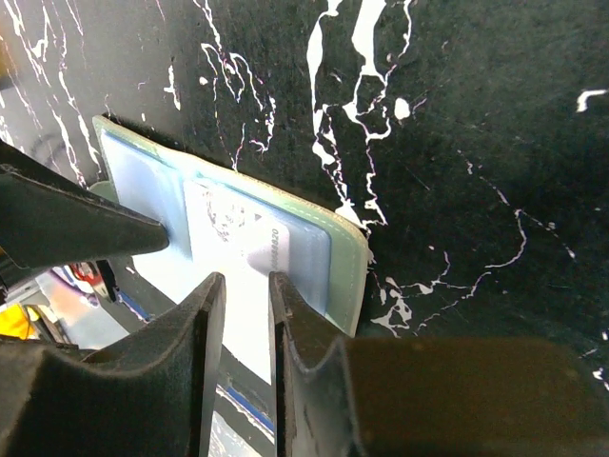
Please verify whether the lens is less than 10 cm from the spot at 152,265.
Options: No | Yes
No
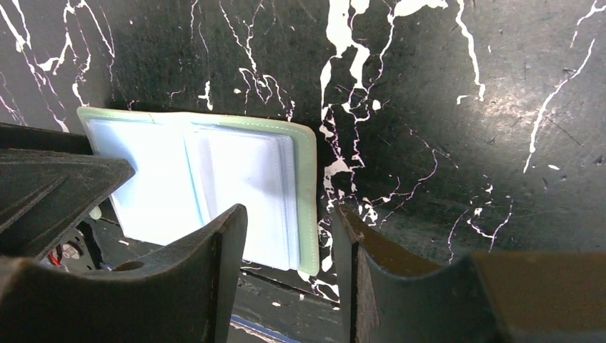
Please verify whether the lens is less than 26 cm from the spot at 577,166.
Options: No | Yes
Yes
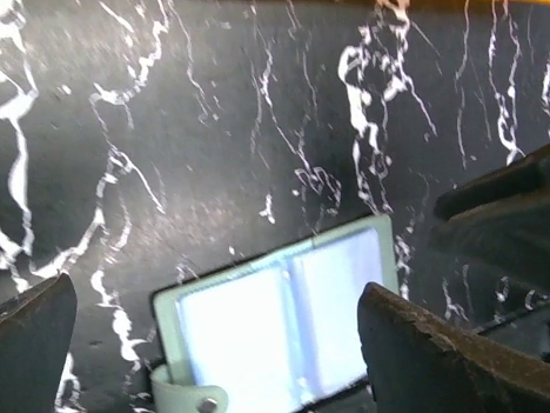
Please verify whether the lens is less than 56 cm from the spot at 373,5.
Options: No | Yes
Yes
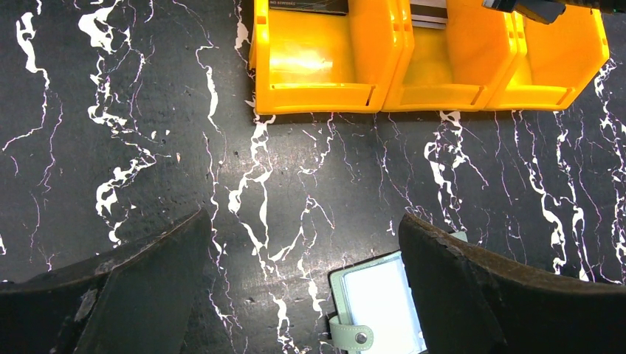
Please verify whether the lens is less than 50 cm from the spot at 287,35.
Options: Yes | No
Yes
